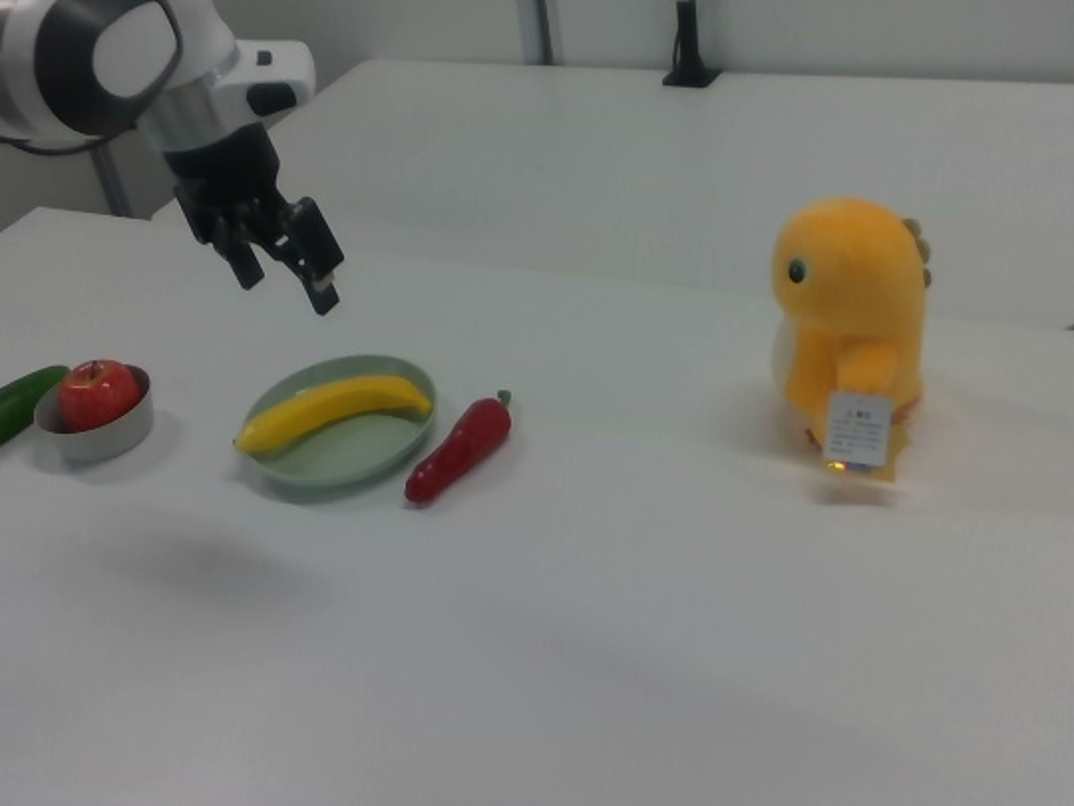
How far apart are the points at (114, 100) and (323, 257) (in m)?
0.22
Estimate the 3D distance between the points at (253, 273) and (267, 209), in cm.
12.4
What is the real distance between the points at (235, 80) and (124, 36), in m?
0.11
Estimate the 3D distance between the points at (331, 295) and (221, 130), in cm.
16.3
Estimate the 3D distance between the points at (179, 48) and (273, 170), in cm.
13.7
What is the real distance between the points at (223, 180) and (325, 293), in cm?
12.1
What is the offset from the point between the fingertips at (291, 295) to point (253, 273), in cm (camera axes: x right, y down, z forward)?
-3.5, -1.9, 2.1
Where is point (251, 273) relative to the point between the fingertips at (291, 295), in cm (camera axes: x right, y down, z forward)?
-3.7, -1.9, 1.9
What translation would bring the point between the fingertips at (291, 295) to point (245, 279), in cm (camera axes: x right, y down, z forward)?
-4.1, -1.4, 1.6
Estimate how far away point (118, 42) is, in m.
0.72
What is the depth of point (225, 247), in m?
0.97
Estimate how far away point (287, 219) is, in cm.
87.5
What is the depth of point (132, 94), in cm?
73.9
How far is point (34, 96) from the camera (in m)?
0.71
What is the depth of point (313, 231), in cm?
89.3
